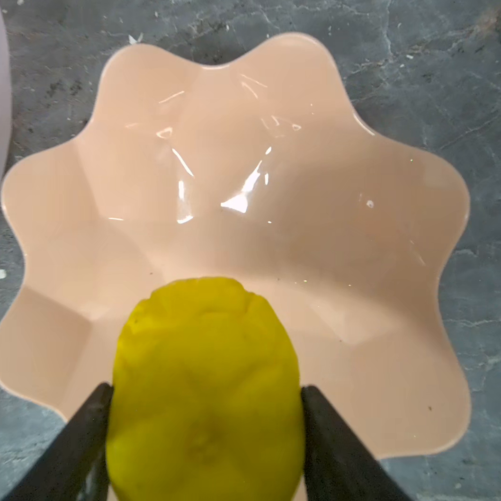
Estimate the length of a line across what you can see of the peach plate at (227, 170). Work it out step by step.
Real size ~ 23.9 cm
Opposite edges: (8, 220), (449, 254)
Apparent size = sqrt((449 - 8)**2 + (254 - 220)**2) = 442 px
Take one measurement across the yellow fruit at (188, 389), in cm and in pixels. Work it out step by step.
Real size ~ 4.8 cm
Opposite edges: (114, 389), (299, 389)
Apparent size = 299 - 114 = 185 px
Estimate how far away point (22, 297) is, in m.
0.20
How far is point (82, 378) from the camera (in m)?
0.20
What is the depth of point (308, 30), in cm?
22.9
